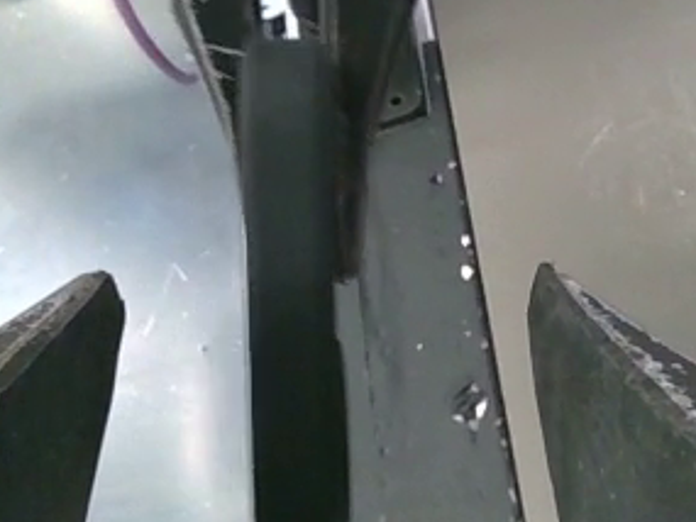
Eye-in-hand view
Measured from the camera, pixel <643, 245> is 448 mm away.
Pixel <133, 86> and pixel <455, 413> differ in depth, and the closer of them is pixel <455, 413>.
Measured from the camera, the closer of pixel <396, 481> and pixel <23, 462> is pixel <23, 462>.
